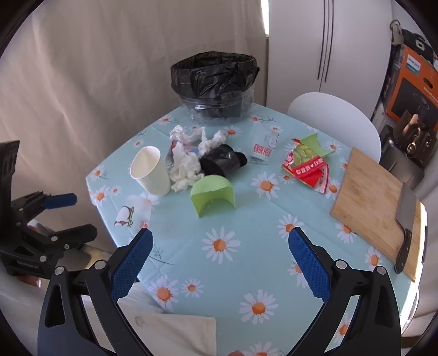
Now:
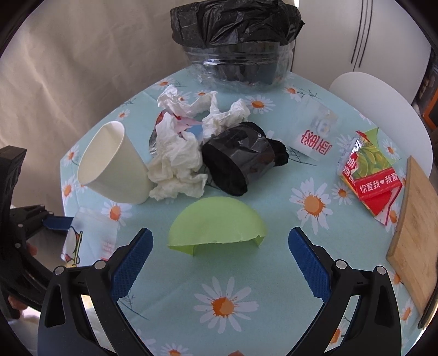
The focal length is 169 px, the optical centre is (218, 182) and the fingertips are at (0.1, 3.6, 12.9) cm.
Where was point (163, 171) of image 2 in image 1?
[179, 173]
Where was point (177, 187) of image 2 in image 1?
[187, 182]
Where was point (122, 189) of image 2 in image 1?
[157, 185]
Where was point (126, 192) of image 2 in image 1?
[158, 186]
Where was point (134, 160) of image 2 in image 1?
[163, 169]
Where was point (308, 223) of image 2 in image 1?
[263, 195]
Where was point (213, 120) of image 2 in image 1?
[204, 144]
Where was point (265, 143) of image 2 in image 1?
[233, 154]
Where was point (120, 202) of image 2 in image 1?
[153, 194]
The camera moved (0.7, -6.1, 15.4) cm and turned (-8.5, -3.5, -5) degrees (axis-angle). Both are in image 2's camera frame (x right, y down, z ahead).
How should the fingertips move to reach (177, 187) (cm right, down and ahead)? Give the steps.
In image 1: (187, 182)
Lens distortion: small
With the camera's turn undone = (187, 182) rotated by (8.5, 3.5, 5) degrees = (198, 155)
Disparity in y = 155 - 187 = -32 px
Pixels from centre = 155 - 182 = -27 px
Depth = (focal length * move down - pixels from centre * move ahead) / disparity = (169 * (-6.1) - (-27) * 15.4) / (-32) = (-1030.9 - (-415.8)) / (-32) = -615.1 / (-32) = 19.2 cm
Right of the camera = (x - centre x) * depth / focal length = (177 - 218) * 19.2 / 169 = -4.7 cm
Down from the camera = (y - centre y) * depth / focal length = (187 - 182) * 19.2 / 169 = 0.6 cm
Offset = (right, down, depth) - fingertips = (-4.7, 0.6, 19.2) - (0.1, 3.6, 12.9) = (-4.8, -3.0, 6.3) cm
If I closed now, would that point be between the fingertips? no
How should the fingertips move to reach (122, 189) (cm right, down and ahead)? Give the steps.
In image 1: (157, 185)
Lens distortion: too large to triangulate
Estimated depth ≈ 16.2 cm
Right of the camera ≈ -10.4 cm
Down from the camera ≈ 0.8 cm
Offset = (right, down, depth) - fingertips = (-10.4, 0.8, 16.2) - (0.1, 3.6, 12.9) = (-10.5, -2.8, 3.3) cm
If I closed now, would that point be between the fingertips? no
